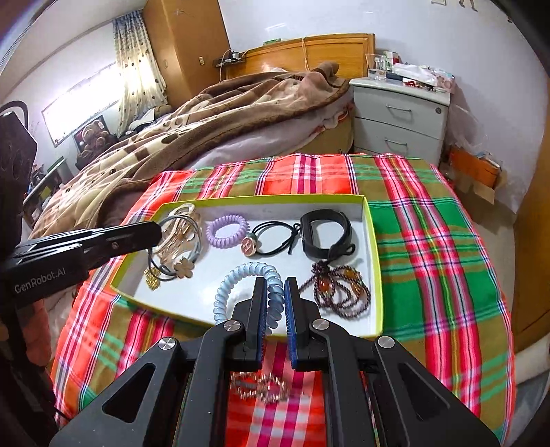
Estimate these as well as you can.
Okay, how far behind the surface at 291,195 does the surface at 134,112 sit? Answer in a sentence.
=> I'd say 60 in.
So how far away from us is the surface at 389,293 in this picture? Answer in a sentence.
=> I'd say 7 in.
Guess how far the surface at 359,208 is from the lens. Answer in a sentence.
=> I'd say 9 in.
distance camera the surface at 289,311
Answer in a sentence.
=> It's 4 in away.
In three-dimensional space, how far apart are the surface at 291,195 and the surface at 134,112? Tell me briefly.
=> Straight line: 101 in.
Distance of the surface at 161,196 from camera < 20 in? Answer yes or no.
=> Yes
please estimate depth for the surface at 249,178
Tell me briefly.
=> 13 in.
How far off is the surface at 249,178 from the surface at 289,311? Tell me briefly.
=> About 10 in apart.
